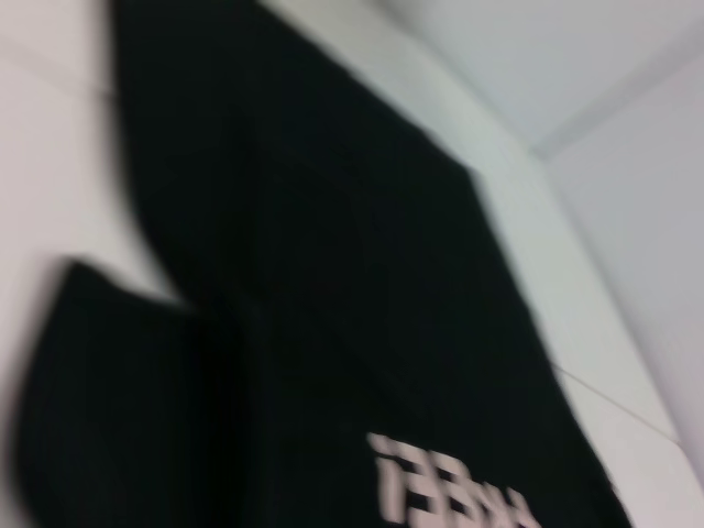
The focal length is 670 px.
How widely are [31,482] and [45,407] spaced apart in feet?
0.094

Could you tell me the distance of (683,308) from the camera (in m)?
1.000

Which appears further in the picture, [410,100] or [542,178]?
[542,178]

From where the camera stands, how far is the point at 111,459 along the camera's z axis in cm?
25.3

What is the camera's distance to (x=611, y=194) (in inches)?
44.38

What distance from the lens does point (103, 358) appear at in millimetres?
276

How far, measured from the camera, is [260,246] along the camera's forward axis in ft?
1.333

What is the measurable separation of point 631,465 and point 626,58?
2.312ft

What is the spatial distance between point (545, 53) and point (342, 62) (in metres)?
0.482

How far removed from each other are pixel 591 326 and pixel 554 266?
3.64 inches

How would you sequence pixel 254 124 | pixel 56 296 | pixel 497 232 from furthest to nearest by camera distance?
pixel 497 232 > pixel 254 124 > pixel 56 296

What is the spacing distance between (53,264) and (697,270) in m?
0.963

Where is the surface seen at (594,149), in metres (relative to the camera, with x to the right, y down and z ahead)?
(0.433, -0.206, 1.169)

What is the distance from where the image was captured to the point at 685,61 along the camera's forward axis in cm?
109.2

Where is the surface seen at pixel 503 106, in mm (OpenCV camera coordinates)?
(269, -274, 1140)

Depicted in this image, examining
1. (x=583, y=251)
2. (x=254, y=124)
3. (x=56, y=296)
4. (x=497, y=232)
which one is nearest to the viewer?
(x=56, y=296)

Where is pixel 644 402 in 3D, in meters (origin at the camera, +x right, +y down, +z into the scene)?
(0.395, 0.177, 0.892)

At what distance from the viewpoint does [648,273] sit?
1.051 meters

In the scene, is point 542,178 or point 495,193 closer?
point 495,193

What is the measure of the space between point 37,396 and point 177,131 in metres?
0.213

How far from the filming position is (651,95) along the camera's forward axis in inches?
44.05

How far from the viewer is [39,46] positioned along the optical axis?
0.362 meters
